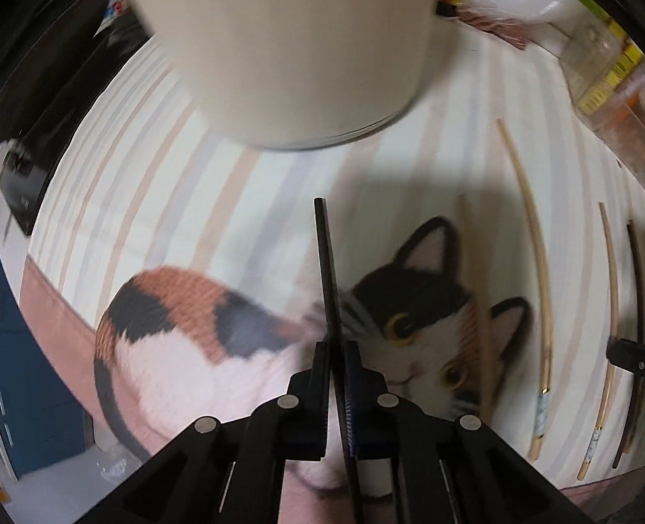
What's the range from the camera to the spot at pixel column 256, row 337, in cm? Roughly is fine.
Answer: Looks like 14 cm.
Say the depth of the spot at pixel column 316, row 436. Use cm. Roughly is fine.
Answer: About 6 cm.
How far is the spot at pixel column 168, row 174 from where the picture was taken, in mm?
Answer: It's about 160 mm away.
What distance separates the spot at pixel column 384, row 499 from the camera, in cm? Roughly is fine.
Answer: Approximately 11 cm.
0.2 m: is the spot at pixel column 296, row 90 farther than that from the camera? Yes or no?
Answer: no
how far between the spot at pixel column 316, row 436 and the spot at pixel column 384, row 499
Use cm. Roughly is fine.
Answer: It comes to 11 cm.
